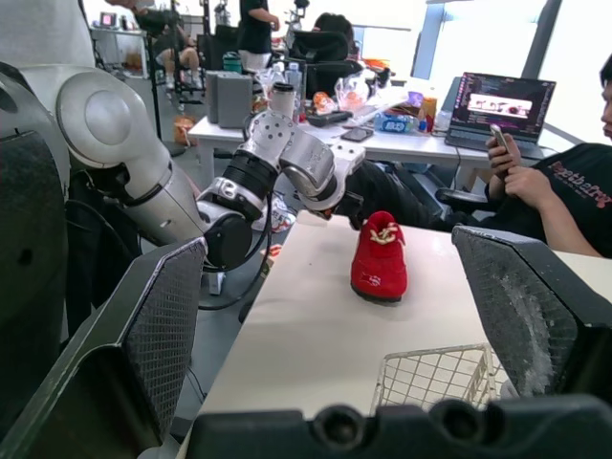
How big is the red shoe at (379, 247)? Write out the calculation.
Real size ≈ 12.2 cm
Endpoints: (379, 211), (379, 300)
Size in the image = 300 - 211 = 89 px
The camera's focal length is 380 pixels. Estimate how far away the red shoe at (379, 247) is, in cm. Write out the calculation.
Depth = focal length * real size / size in the image = 380 * 12.2 / 89 = 52.1 cm
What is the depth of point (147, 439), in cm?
6.8
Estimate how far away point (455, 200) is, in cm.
112.6
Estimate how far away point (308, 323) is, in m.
0.45
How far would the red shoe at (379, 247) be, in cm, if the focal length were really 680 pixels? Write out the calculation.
Depth = focal length * real size / size in the image = 680 * 12.2 / 89 = 93.2 cm
